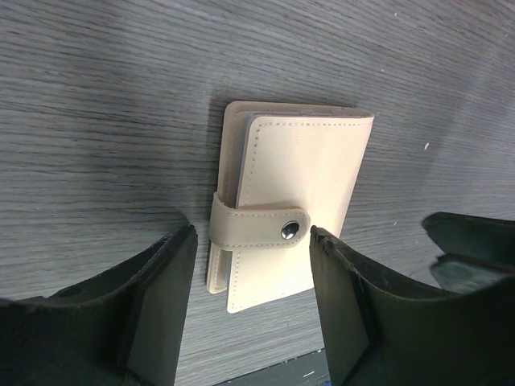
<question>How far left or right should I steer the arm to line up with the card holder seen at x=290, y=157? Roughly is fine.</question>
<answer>17 mm to the right</answer>
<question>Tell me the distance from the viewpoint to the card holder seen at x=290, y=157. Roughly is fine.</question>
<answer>135 mm</answer>
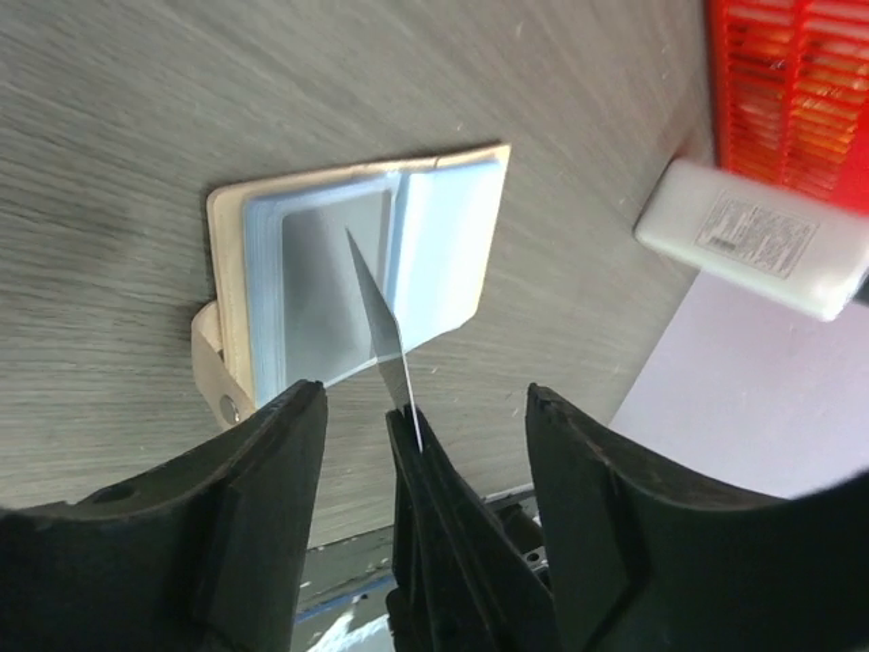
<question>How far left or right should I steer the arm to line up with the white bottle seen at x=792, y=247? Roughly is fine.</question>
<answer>268 mm to the right</answer>
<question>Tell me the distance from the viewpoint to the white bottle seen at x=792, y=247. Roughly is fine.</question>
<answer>389 mm</answer>
